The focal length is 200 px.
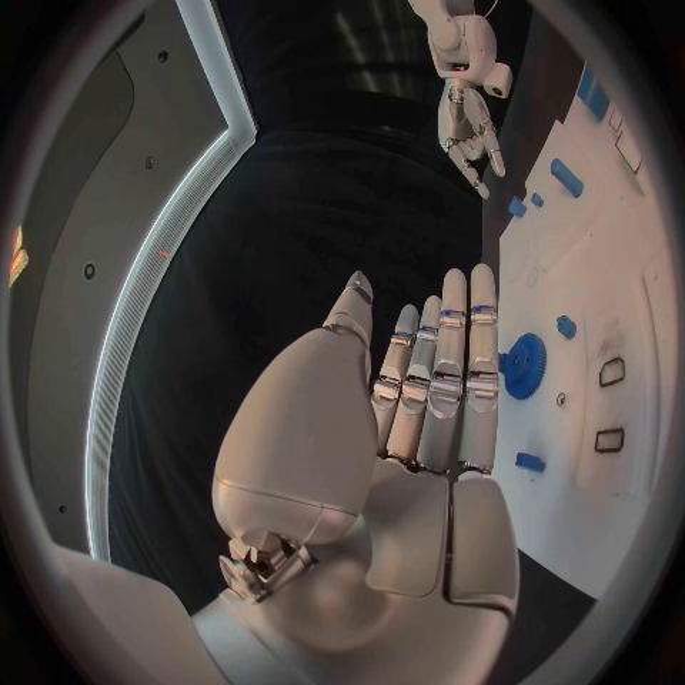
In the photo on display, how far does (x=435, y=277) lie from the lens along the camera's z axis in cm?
68.8

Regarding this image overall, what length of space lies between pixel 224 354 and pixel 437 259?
879 mm

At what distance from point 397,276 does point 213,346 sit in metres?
0.740

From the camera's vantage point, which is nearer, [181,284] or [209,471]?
[209,471]

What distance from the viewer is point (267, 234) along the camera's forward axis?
0.771 m

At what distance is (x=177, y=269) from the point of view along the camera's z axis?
0.762 metres

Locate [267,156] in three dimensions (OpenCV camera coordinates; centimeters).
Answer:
(-47.9, -93.4, 92.9)

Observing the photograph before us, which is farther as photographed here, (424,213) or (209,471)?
(424,213)

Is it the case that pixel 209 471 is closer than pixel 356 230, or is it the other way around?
pixel 209 471

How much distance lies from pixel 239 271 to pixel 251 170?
0.622 meters

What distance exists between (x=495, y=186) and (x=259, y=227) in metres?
0.892

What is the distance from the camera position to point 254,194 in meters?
0.844

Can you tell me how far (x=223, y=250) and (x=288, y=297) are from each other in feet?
1.398

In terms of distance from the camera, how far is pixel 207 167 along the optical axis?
0.849 m

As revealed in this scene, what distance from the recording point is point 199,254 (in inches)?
30.41

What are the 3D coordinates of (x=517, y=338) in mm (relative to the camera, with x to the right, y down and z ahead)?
(196, -5, 169)

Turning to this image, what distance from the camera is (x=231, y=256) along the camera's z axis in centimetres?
75.3

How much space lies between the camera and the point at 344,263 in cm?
72.2

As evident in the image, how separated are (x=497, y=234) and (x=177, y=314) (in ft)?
3.709

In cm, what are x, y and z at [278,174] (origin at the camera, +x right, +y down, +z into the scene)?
(-36.0, -74.2, 86.9)

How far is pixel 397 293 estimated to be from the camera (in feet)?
2.245
